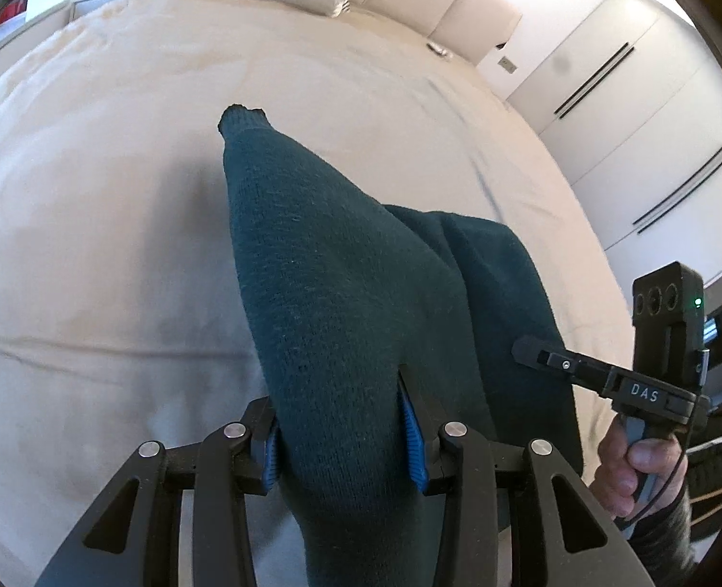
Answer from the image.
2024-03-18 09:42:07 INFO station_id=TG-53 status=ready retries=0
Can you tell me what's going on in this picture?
A dark teal knitted garment is being held up by two grippers over a bed with a cream cover, with a hand holding the gripper on the right and white cabinets behind.
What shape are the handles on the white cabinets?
They are long, thin, straight bars.
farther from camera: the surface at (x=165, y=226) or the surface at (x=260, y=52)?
the surface at (x=260, y=52)
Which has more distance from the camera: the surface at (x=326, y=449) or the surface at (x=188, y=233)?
the surface at (x=188, y=233)
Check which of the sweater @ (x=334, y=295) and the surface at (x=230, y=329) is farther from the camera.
the surface at (x=230, y=329)
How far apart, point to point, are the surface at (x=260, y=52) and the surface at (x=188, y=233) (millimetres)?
about 369mm
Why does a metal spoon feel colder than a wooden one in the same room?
Metal conducts heat away from your hand faster than wood does.
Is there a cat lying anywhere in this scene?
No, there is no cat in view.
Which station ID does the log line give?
TG-53
